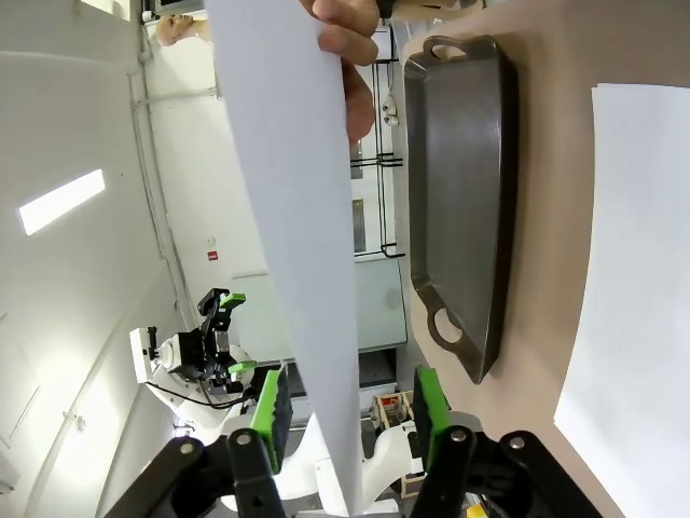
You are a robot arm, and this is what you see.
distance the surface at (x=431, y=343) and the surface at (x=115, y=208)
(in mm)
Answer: Best guess: 3224 millimeters.
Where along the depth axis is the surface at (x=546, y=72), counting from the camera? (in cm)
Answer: Close to 26.2 centimeters.
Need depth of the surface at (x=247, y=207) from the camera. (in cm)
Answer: About 418.3 centimeters.
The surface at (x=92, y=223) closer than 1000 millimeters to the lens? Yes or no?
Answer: no
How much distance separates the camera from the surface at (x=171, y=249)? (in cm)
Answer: Around 421.6 centimeters.
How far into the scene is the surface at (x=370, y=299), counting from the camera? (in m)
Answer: Looks like 4.885 meters.
